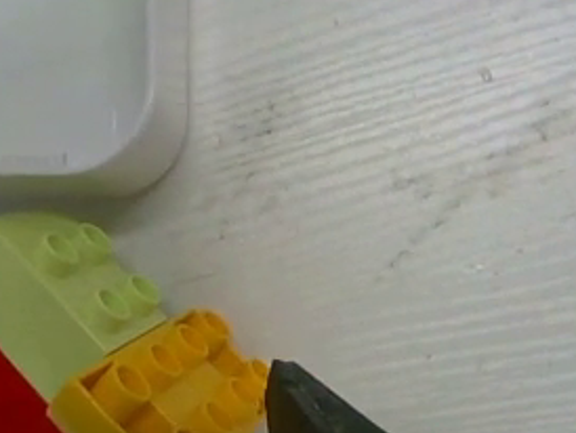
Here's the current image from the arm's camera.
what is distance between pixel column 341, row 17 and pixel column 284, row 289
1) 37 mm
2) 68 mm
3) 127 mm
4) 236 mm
2) 68 mm

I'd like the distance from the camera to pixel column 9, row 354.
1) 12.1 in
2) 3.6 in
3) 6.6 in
3) 6.6 in

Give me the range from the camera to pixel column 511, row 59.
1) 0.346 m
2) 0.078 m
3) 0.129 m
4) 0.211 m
4) 0.211 m

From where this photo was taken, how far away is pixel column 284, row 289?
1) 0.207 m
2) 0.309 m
1) 0.207 m

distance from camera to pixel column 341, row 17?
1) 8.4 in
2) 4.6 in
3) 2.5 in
1) 8.4 in

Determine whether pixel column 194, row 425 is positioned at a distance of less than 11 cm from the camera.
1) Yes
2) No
2) No

